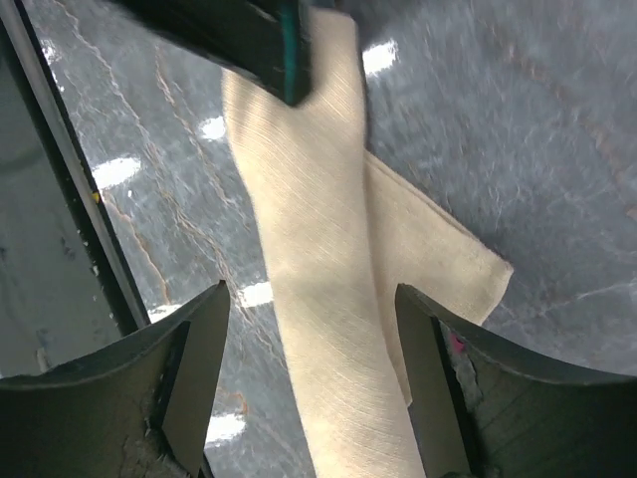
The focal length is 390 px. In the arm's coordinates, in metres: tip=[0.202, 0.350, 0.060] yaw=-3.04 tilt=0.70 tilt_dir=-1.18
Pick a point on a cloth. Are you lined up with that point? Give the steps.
Cloth: pixel (348, 231)
Where the gripper would land, going straight down: (322, 279)
Offset right in the image ≈ 0.010 m
Offset up in the image ≈ 0.020 m
Image right, in the arm's axes = (cos(yaw), sin(yaw)) = (cos(-3.04), sin(-3.04)) = (-0.995, -0.101)
Image up, in the arm's axes = (-sin(yaw), cos(yaw)) = (0.101, -0.995)
Move = offset right × image right + offset up × image up = 0.010 × (-0.995, -0.101) + 0.020 × (0.101, -0.995) = (-0.008, -0.021) m
Goal = tip + move = (0.202, 0.350) + (-0.008, -0.021) = (0.194, 0.329) m
Length of the move = √((-0.008)² + (-0.021)²) = 0.022 m
Lined up (within 0.02 m)? 0.022 ≥ 0.02, so no
